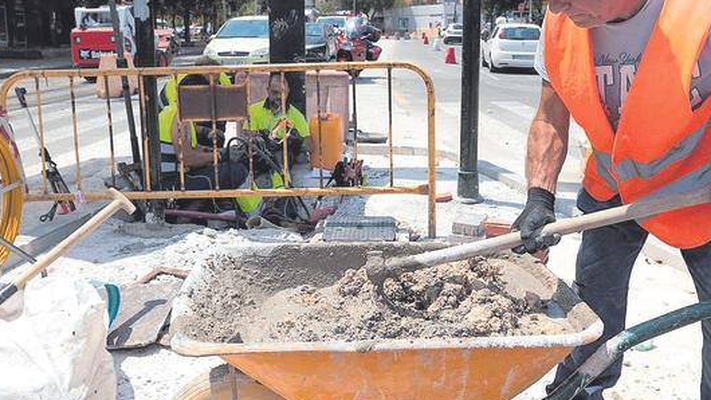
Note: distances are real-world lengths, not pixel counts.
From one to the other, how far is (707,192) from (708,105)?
278 millimetres

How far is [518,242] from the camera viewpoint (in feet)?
7.43

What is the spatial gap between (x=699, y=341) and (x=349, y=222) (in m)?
2.30

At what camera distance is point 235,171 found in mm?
5748

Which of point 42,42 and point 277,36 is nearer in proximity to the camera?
point 277,36

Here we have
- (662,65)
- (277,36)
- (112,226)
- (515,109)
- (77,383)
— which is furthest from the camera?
(515,109)

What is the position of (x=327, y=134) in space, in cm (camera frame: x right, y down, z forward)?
(-25, -61, 627)

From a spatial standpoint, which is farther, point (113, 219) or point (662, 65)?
point (113, 219)

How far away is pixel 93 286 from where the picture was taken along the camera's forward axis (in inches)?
116

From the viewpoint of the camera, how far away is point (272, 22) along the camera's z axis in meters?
7.64

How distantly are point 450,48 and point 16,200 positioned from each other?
20.5 metres

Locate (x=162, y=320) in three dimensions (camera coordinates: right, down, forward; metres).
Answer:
(-0.99, 0.62, 3.62)

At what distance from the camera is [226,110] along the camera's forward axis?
5194 mm

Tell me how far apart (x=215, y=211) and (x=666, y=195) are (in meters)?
4.03

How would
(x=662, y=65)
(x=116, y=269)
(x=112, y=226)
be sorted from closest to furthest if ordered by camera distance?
(x=662, y=65) < (x=116, y=269) < (x=112, y=226)

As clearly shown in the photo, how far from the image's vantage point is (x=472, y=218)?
4.57m

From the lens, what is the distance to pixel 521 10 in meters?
51.7

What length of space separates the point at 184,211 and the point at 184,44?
42165mm

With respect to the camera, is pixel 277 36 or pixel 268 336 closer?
pixel 268 336

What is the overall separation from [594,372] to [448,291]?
56 centimetres

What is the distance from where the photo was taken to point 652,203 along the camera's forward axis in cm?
213

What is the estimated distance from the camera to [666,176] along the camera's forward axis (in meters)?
2.22

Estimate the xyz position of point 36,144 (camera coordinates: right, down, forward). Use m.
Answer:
(-4.03, -0.72, 8.84)
